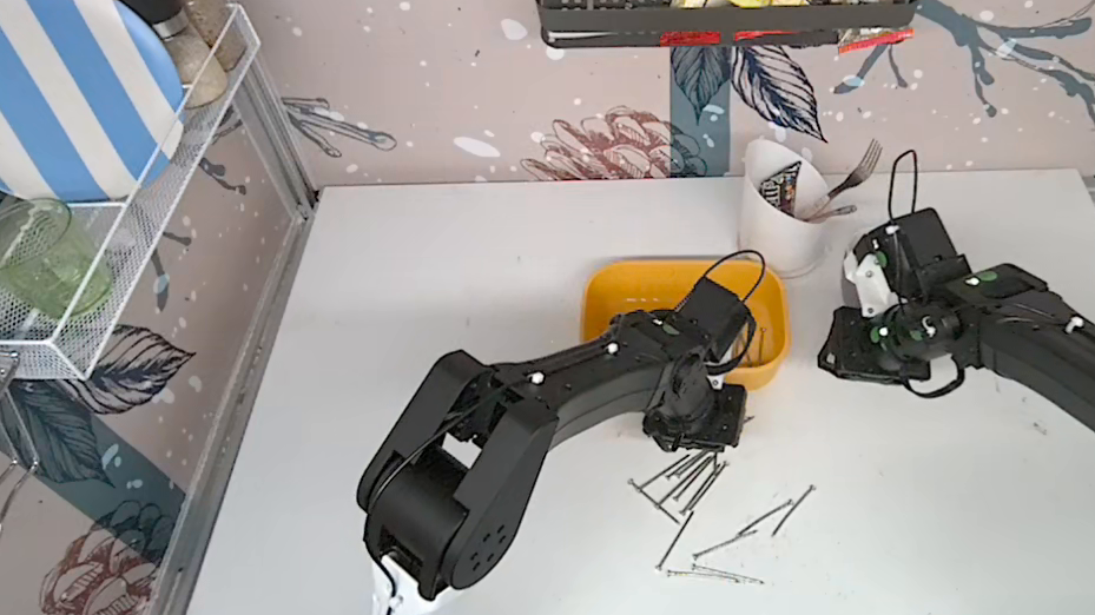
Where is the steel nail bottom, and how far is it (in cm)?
(670, 571), 88.5 cm
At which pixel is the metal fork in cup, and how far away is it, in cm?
(868, 166), 106.3 cm
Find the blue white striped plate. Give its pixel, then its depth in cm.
(35, 83), 73.3 cm
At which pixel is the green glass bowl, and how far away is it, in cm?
(34, 248), 72.0 cm
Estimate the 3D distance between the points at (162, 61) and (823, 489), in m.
0.796
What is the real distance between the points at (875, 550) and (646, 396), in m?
0.367
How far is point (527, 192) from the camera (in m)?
1.267
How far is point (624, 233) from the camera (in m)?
1.250
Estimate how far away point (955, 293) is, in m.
0.673
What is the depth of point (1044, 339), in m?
0.603
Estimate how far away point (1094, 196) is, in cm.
123.7
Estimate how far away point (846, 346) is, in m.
0.825
